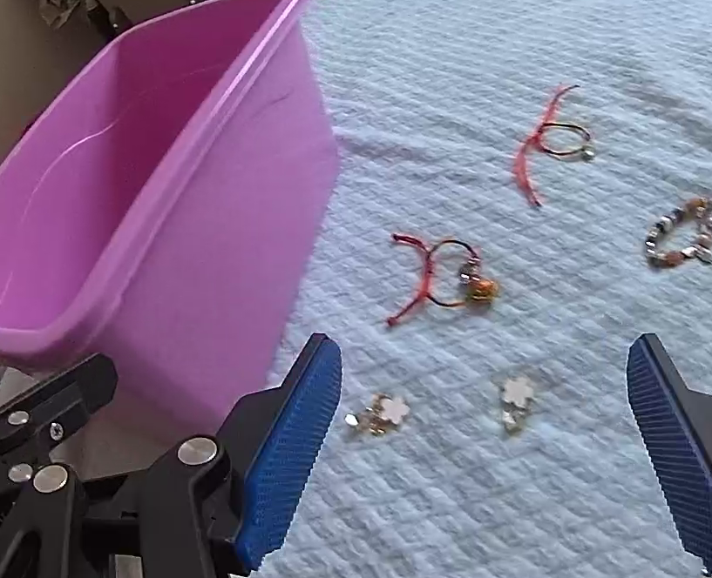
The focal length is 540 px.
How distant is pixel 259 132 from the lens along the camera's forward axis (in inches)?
14.12

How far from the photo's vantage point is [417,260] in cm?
41.9

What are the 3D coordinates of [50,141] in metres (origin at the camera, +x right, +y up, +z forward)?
(-0.292, 0.121, 0.427)

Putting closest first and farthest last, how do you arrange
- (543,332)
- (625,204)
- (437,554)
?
1. (437,554)
2. (543,332)
3. (625,204)

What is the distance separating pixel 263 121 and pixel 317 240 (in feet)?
0.445

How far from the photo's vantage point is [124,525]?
7.8cm

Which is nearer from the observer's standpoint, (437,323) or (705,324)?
(705,324)

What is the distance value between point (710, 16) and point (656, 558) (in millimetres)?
598

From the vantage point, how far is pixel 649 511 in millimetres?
252

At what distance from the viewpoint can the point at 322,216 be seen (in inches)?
18.86

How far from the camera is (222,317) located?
339mm

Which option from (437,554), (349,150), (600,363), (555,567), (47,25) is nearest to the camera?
(555,567)

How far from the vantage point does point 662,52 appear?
1.525ft

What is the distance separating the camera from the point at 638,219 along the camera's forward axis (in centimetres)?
36.9

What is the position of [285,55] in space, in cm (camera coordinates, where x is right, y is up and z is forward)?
(-6.0, 17.3, 37.8)

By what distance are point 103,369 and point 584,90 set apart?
1.596ft

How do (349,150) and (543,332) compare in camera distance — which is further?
(349,150)

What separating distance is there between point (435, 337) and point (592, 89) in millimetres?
307

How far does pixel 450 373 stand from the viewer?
0.349 meters

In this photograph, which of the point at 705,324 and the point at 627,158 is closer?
the point at 705,324

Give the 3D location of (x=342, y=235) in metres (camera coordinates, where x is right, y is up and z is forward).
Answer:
(-0.012, 0.046, 0.465)

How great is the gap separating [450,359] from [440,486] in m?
0.088

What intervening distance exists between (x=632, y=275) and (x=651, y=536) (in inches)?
7.24
